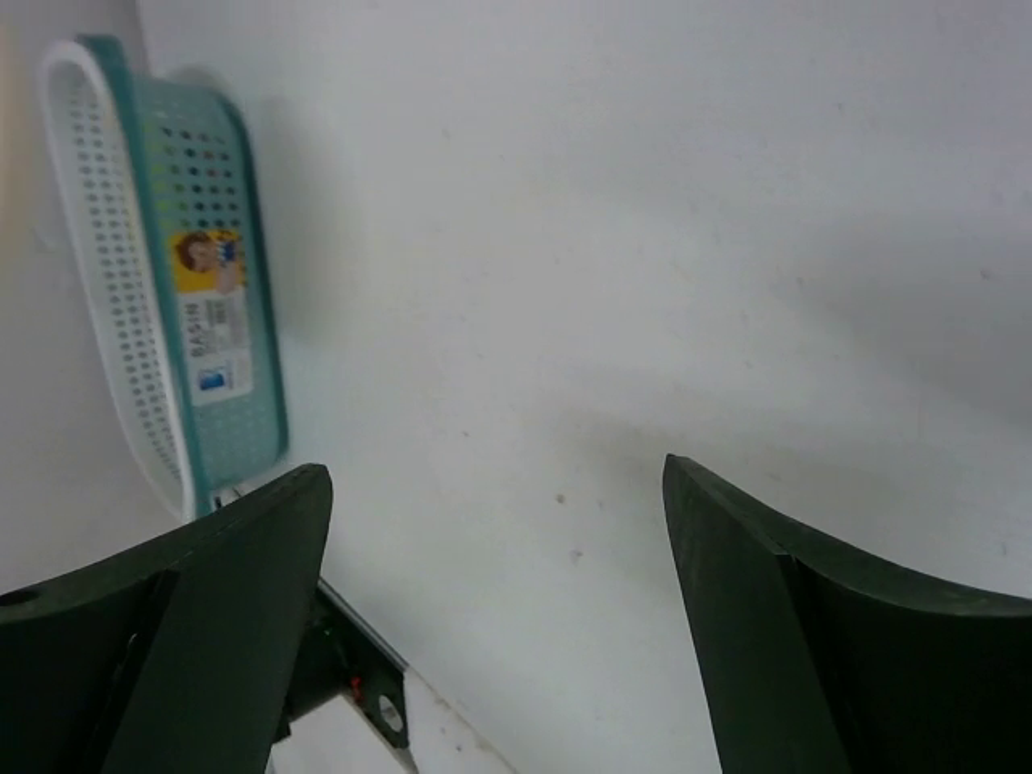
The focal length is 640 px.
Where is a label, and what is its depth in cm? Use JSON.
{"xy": [210, 278], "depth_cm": 43.8}
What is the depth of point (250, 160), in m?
0.447
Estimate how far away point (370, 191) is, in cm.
34.1
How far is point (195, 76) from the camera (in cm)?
49.4
